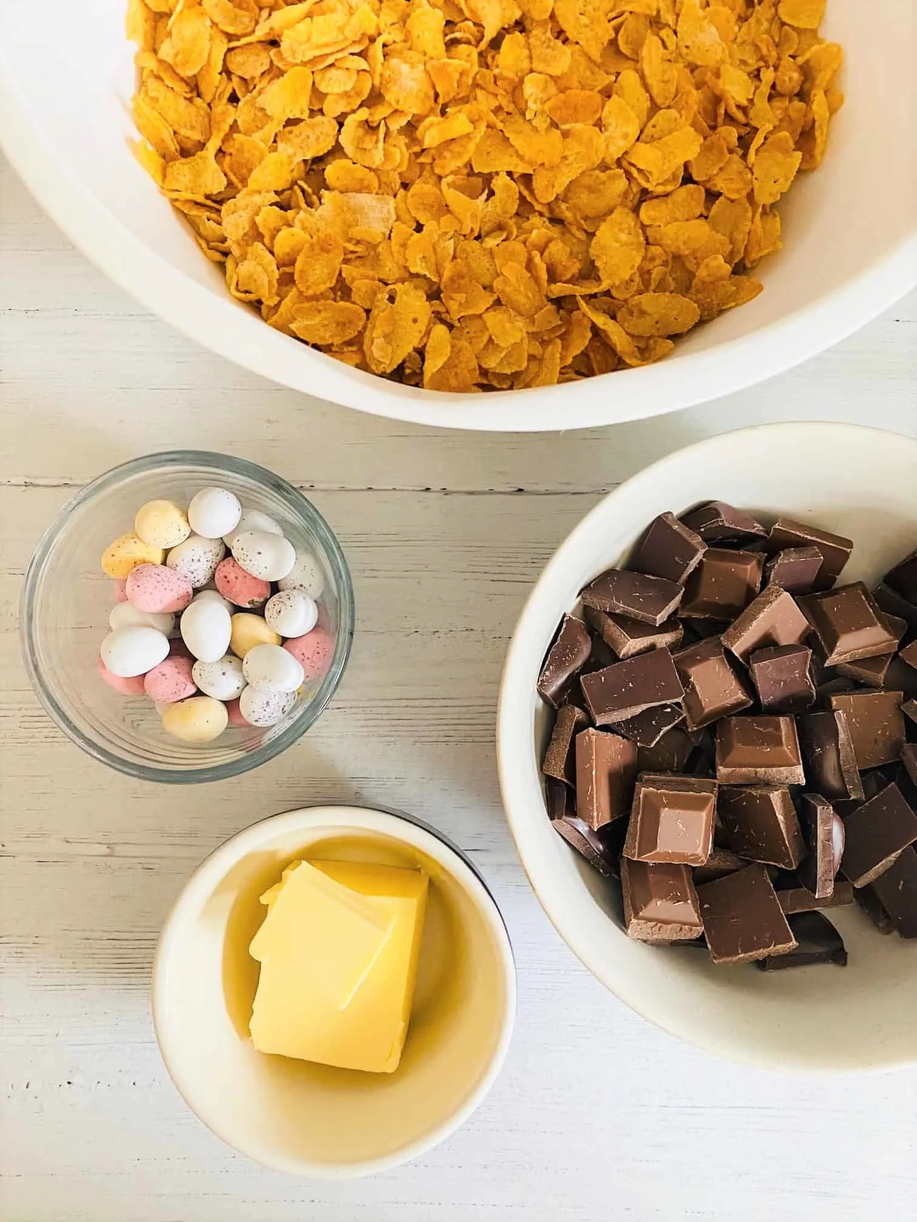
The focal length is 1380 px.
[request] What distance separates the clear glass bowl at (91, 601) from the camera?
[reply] 19.4 in.
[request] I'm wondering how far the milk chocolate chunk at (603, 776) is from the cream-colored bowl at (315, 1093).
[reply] 6.1 in.
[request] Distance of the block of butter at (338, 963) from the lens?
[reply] 17.7 in.
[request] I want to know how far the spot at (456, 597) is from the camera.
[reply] 19.4 in.
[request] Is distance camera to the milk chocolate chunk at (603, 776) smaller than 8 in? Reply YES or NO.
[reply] NO.
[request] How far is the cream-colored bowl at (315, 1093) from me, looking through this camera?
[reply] 18.6 in.
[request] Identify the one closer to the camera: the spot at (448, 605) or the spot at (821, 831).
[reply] The spot at (821, 831).
